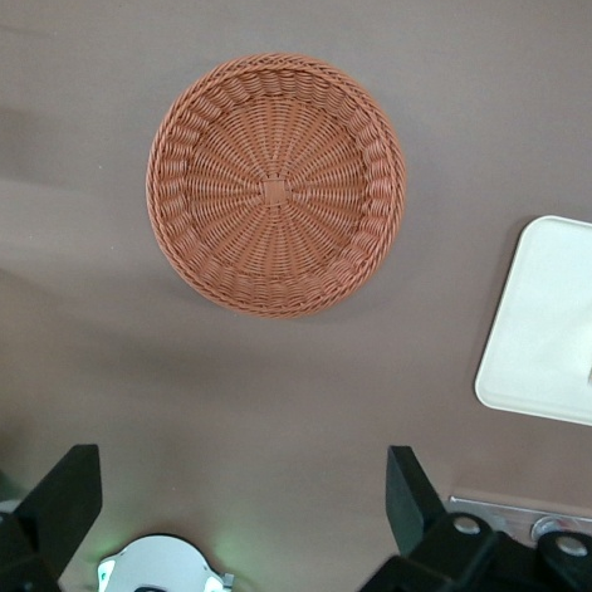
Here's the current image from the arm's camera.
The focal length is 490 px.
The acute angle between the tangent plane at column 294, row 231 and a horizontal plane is 2°.
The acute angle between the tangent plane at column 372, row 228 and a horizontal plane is 55°.
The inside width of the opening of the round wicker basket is 10.8 inches.
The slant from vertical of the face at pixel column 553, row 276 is 90°.
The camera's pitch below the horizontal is 76°.
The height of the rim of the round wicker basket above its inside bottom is 1.8 inches.
